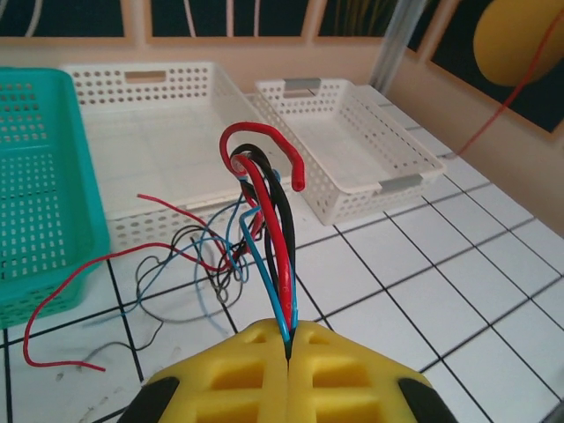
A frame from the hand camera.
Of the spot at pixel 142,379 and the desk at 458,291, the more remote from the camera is the desk at 458,291.
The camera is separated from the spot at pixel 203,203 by 0.391 m.
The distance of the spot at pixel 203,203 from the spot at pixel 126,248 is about 0.104 m.
